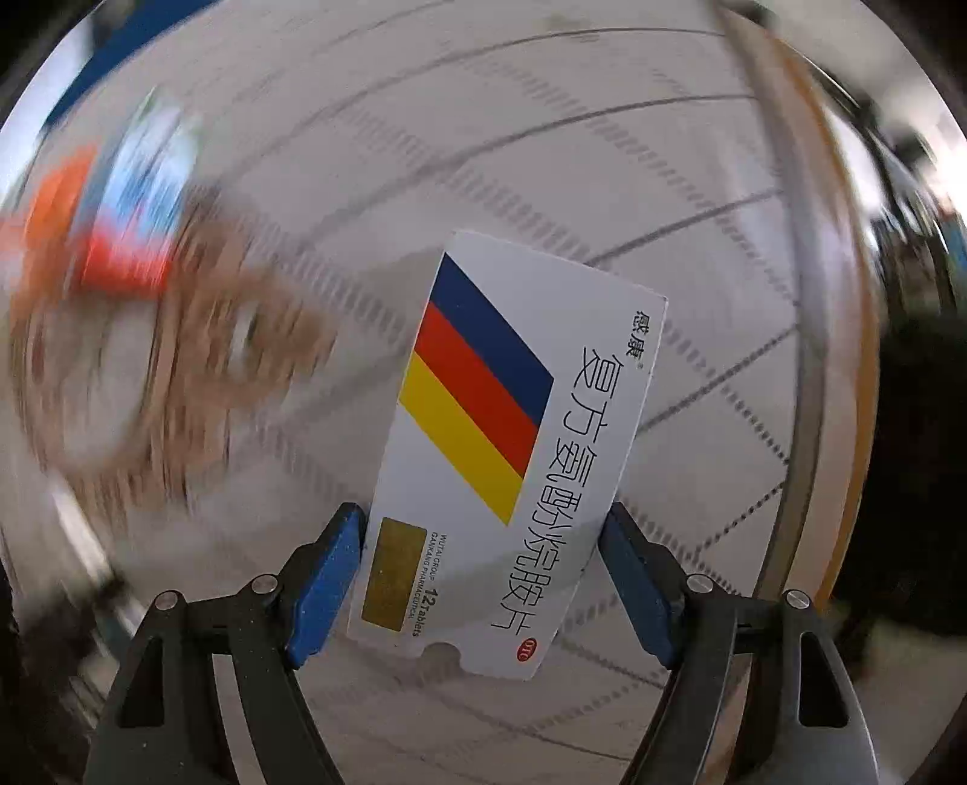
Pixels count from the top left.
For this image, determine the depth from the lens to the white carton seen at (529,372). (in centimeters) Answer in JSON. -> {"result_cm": 9.0}
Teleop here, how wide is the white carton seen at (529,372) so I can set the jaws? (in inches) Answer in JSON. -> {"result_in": 2.4}
